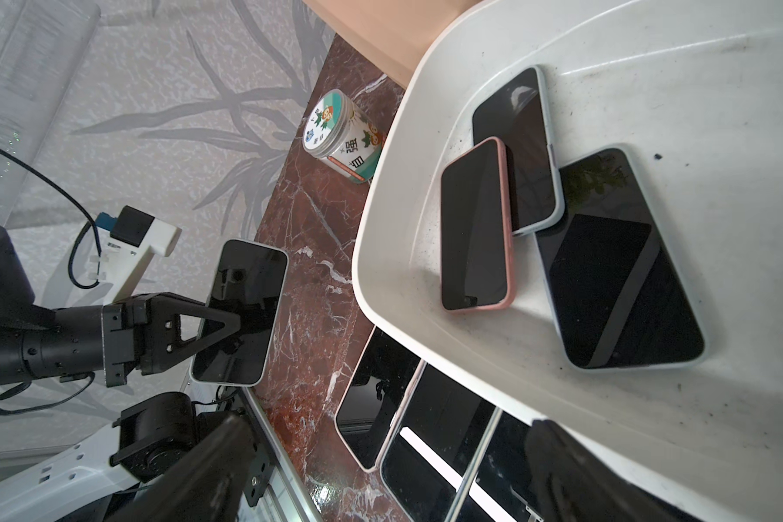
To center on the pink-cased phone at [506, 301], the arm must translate right.
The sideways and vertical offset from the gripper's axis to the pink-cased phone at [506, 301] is 0.090 meters right and 0.039 meters down.
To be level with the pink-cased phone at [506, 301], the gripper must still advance 0.130 meters.
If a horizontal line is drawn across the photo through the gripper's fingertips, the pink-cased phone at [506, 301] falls above it.
